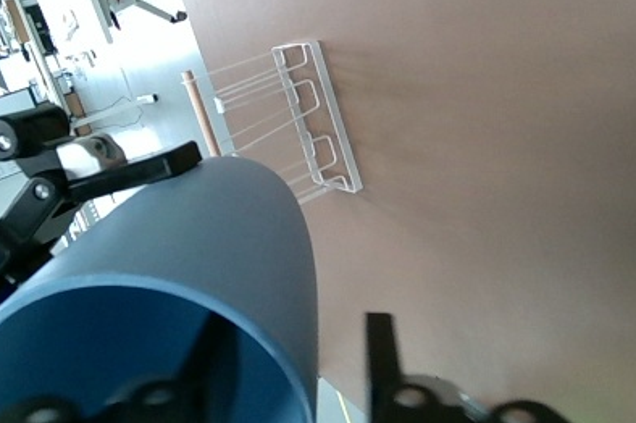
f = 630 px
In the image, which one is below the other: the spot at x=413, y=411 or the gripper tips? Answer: The spot at x=413, y=411
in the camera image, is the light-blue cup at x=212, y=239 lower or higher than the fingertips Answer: Higher
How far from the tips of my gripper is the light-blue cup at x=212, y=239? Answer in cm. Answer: Approx. 3.8 cm
